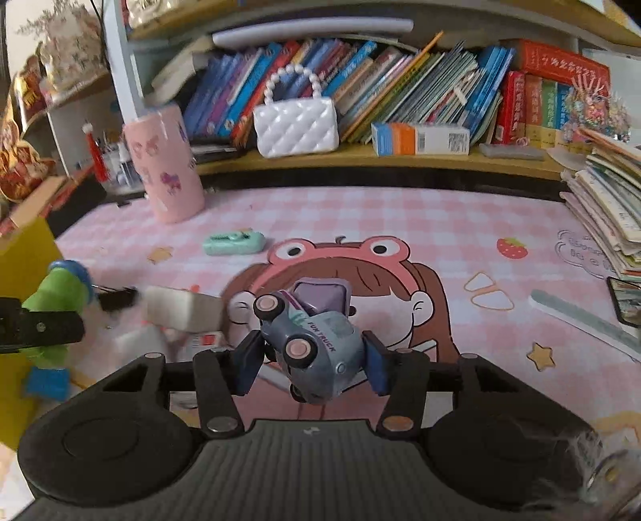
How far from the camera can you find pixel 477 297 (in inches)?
8.94

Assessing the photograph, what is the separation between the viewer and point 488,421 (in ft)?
0.17

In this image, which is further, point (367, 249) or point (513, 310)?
point (367, 249)

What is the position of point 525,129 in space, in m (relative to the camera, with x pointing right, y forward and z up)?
(0.391, 0.394, 0.247)

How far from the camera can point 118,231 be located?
43.6cm

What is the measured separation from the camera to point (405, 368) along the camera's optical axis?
82 mm

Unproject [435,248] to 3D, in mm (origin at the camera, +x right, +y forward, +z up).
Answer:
(130, 289, 18)

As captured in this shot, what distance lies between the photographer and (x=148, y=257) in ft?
1.15

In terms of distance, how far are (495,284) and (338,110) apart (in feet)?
1.17

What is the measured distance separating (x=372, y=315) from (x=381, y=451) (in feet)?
0.61

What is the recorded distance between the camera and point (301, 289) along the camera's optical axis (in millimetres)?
150

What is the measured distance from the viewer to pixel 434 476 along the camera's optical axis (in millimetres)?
40

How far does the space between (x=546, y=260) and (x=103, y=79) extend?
37.33 inches

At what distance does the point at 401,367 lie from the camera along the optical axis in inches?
3.27

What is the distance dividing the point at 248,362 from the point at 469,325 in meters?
0.18

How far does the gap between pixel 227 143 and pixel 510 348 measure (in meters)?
0.53

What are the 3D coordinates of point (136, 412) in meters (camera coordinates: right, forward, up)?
(-0.039, 0.054, -0.033)

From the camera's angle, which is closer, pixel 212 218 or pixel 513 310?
pixel 513 310

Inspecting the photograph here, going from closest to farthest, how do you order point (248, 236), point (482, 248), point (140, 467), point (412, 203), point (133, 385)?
1. point (140, 467)
2. point (133, 385)
3. point (482, 248)
4. point (248, 236)
5. point (412, 203)

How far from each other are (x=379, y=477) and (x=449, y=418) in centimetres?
2.3

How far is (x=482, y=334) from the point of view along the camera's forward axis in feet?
0.65

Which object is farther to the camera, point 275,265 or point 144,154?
point 144,154

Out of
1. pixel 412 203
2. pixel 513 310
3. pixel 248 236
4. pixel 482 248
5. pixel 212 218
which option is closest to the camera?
pixel 513 310
